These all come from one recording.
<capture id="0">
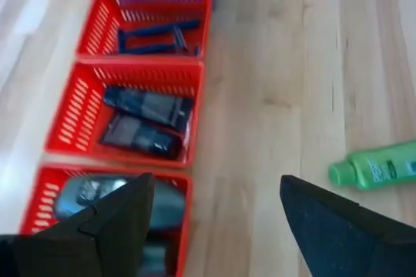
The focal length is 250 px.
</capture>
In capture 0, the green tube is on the right.
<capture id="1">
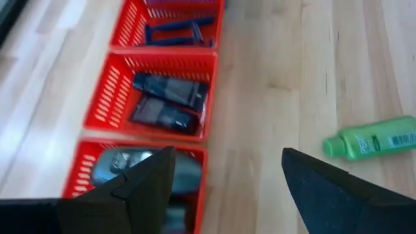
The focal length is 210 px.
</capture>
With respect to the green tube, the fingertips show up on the left side of the frame.
